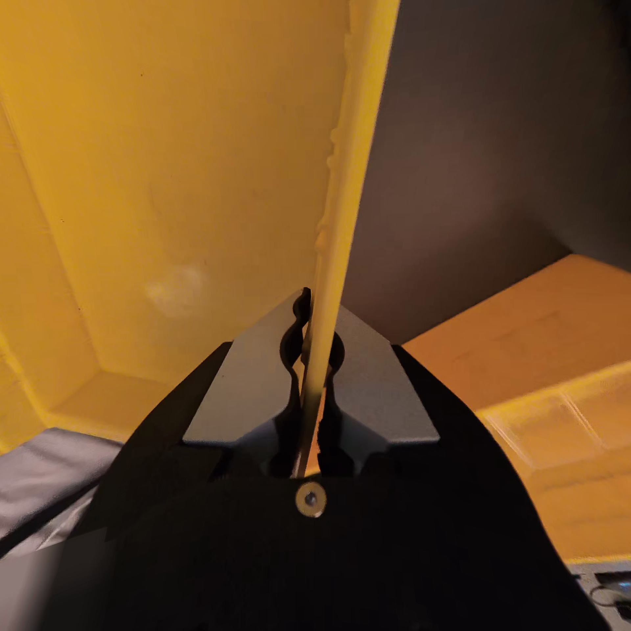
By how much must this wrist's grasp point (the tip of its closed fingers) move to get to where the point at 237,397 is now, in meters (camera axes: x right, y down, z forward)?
(-0.021, 0.037, -0.078)

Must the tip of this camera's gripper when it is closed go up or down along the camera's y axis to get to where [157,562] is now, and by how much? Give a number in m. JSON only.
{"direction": "down", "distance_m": 0.053}

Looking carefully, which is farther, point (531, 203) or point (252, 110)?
point (531, 203)

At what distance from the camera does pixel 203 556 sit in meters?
0.043

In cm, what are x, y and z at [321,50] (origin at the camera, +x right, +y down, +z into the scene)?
(0.3, -11.4, 11.4)

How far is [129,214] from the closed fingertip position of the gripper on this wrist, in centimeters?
12.4

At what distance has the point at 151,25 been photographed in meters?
0.119

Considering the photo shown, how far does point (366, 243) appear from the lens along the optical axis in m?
0.201

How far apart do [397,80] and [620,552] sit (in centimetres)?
37.3

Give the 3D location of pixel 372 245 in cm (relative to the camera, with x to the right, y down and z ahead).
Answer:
(4.3, -5.3, 20.2)

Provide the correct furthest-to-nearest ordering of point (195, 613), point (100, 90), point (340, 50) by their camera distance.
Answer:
1. point (100, 90)
2. point (340, 50)
3. point (195, 613)

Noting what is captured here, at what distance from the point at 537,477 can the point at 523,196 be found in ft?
0.985

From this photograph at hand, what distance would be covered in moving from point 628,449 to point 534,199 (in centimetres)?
29.2

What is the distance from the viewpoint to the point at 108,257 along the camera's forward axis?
0.181 metres

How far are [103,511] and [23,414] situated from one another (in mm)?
198

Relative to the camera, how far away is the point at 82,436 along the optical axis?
338mm

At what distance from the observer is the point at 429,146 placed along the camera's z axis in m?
0.162

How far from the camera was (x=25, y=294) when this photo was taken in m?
0.170

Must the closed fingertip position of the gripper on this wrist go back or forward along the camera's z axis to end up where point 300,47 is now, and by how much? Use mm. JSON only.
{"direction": "back", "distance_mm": 38}

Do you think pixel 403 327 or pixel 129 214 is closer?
pixel 129 214

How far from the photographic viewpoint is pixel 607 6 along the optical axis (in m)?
0.122

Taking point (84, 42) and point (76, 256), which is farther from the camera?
point (76, 256)

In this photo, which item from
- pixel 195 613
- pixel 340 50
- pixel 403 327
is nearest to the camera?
pixel 195 613

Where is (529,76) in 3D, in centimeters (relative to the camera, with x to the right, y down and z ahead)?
(11.3, -12.6, 13.9)

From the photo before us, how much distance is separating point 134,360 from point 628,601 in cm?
100.9

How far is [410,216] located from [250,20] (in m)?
0.132

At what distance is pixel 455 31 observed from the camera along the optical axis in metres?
0.134
